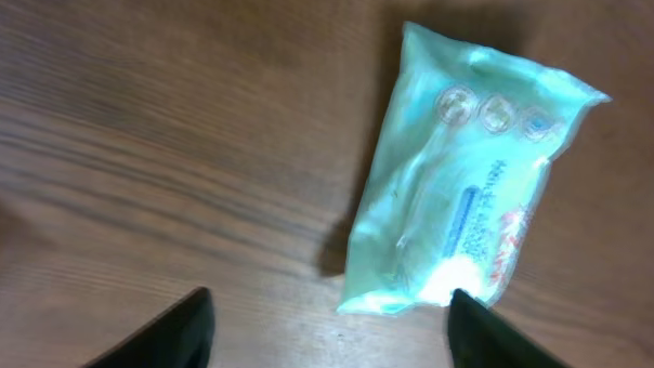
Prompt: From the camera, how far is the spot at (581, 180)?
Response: Around 19.6 centimetres.

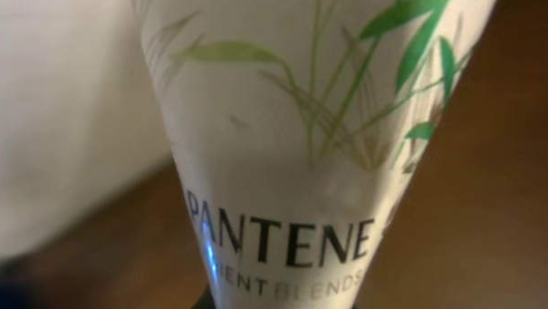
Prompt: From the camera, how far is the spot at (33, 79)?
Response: Around 17.6 centimetres.

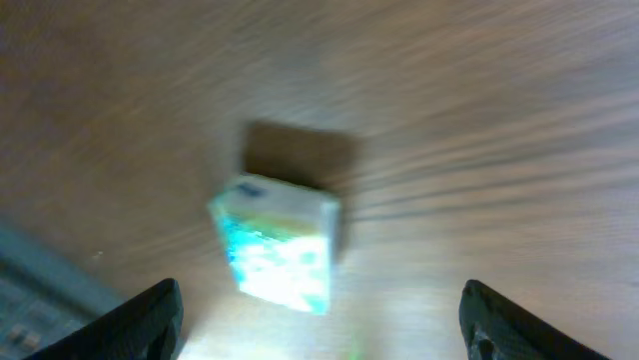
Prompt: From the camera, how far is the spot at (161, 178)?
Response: Around 18.8 centimetres.

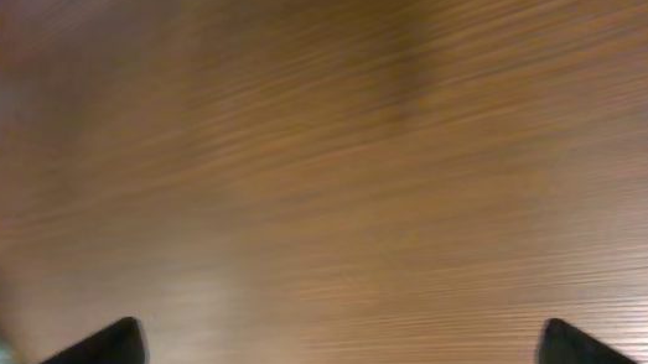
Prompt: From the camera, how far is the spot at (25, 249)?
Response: Around 28.6 centimetres.

